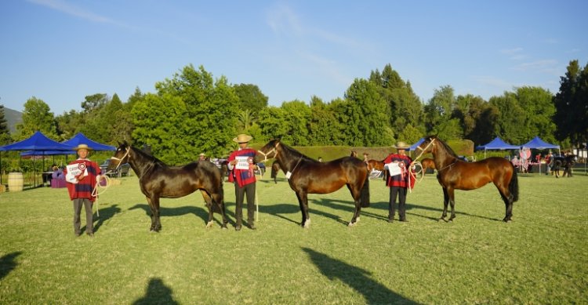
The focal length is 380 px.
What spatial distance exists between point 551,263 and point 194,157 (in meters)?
42.5

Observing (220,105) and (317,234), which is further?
(220,105)

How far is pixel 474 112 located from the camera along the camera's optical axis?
2931 inches

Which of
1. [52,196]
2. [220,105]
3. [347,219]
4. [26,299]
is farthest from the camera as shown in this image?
[220,105]

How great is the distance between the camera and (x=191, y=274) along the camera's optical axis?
6422mm

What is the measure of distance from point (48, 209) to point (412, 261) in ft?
45.2

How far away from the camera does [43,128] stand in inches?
3098

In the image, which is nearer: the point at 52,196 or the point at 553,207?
the point at 553,207

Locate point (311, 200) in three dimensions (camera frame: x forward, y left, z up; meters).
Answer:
(16.86, -0.78, -2.12)

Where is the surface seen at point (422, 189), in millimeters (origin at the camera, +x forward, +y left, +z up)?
(20797, -7067, -2019)

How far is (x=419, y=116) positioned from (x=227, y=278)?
251 feet

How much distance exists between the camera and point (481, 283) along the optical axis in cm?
571

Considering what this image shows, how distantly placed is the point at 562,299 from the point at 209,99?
46.0 metres

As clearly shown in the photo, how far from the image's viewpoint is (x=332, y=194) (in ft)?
63.5

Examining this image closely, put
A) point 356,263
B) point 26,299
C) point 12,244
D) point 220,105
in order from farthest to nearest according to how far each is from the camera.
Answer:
point 220,105 > point 12,244 > point 356,263 > point 26,299

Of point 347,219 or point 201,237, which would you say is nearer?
point 201,237

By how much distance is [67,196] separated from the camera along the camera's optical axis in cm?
1922

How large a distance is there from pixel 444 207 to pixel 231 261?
276 inches

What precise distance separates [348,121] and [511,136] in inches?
1197

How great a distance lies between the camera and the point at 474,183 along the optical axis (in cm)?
1105

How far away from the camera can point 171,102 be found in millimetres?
45688

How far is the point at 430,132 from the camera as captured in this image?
3068 inches

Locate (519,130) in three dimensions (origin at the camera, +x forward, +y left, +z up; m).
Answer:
(70.06, -41.61, 4.05)
